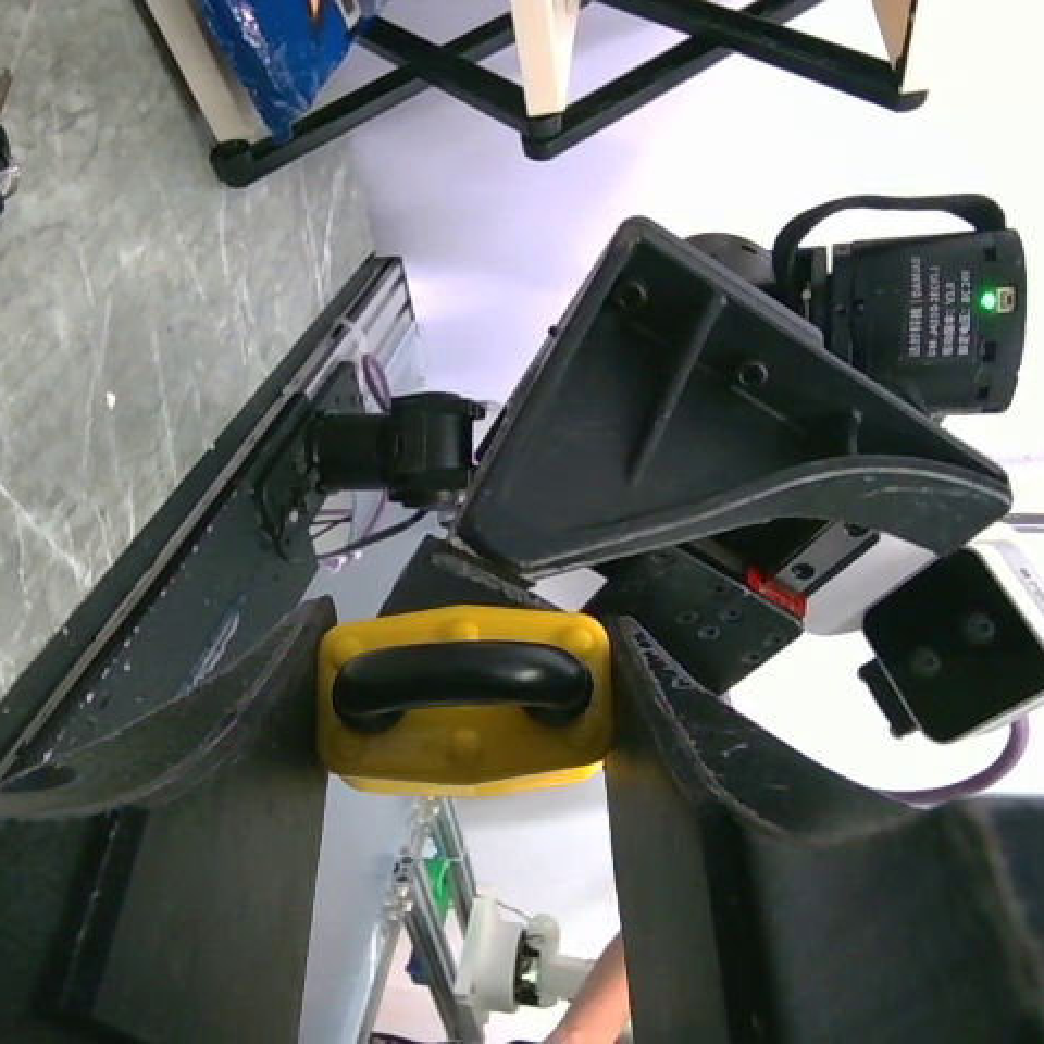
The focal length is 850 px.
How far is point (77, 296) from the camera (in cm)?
43.1
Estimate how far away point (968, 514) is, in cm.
17.7
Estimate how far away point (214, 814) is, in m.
0.079
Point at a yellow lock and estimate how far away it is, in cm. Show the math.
Position in the image: (460, 701)
Opposite edges: (465, 607), (465, 794)
Size in the image = 794 - 607 = 187 px
Actual size ~ 2.8 cm
Depth = focal length * actual size / size in the image = 850 * 2.8 / 187 = 12.7 cm
